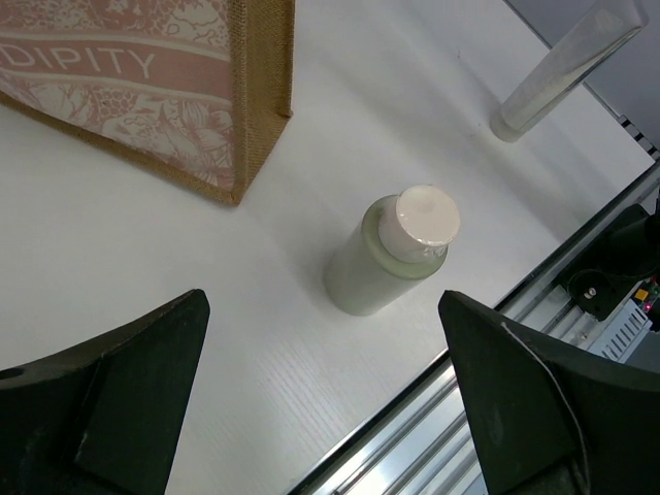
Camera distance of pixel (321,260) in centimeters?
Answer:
roughly 40.5 centimeters
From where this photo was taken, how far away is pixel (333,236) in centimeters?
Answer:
roughly 41.9 centimeters
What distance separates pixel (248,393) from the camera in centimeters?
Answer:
roughly 34.1 centimeters
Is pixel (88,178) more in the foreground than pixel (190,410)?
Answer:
no
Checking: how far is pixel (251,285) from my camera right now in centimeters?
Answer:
roughly 37.7 centimeters
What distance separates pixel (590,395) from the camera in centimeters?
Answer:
roughly 6.6 centimeters
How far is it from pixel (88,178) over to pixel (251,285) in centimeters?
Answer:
roughly 18.3 centimeters
